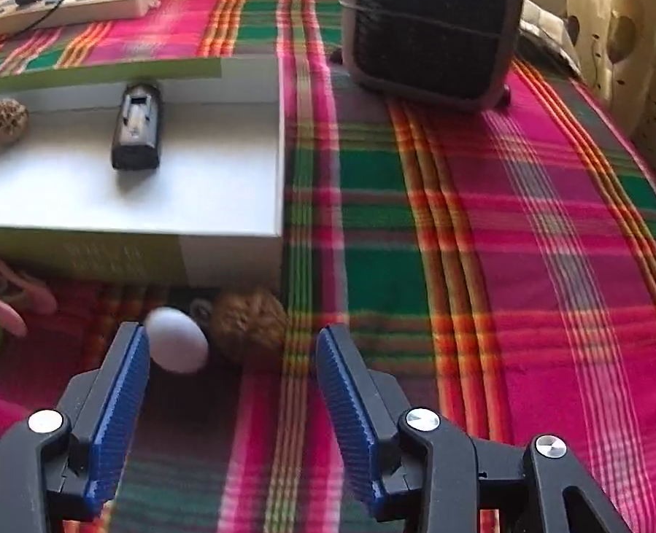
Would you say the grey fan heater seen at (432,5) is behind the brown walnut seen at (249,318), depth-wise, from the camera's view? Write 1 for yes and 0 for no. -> 1
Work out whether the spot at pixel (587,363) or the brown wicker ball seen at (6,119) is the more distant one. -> It's the brown wicker ball seen at (6,119).
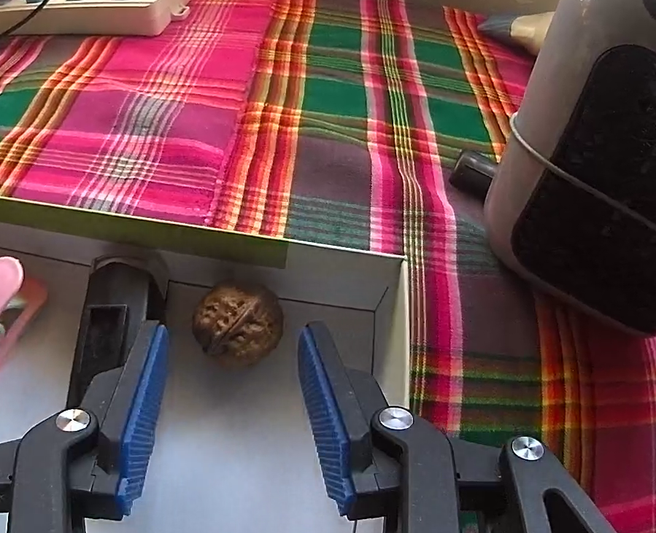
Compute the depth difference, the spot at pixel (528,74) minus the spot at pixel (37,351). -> Around 16.3 cm deeper.
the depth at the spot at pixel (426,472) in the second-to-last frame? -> Estimated at 7.2 cm.
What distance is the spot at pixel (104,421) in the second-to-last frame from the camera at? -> Estimated at 7.2 cm.
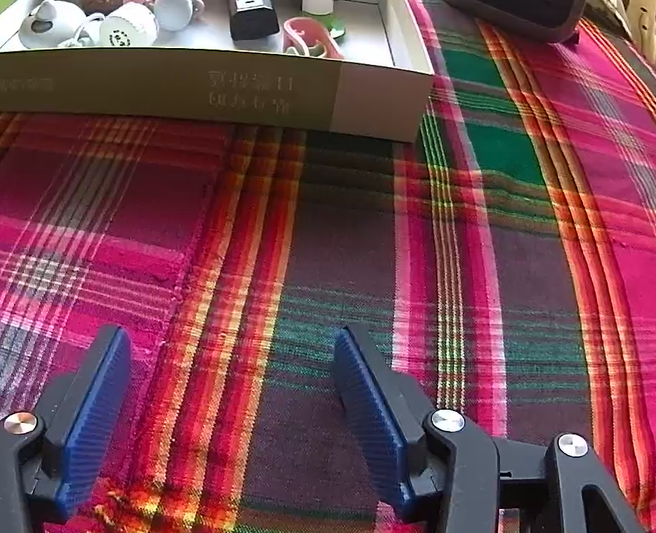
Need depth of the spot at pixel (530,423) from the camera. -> Around 12.7 cm.
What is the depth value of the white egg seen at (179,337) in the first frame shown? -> The depth is 14.7 cm.
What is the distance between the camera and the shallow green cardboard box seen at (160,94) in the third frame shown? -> 16.3 cm or so.
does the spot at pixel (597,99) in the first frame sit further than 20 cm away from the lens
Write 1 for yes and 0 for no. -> 1
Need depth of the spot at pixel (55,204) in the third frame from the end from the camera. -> Looks like 20.5 cm.
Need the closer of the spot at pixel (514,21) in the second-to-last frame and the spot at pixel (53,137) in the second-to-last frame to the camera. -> The spot at pixel (53,137) in the second-to-last frame is nearer the lens.
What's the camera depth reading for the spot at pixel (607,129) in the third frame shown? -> 22.9 cm, roughly.
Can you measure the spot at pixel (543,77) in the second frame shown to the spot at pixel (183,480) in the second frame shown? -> Around 17.6 cm.
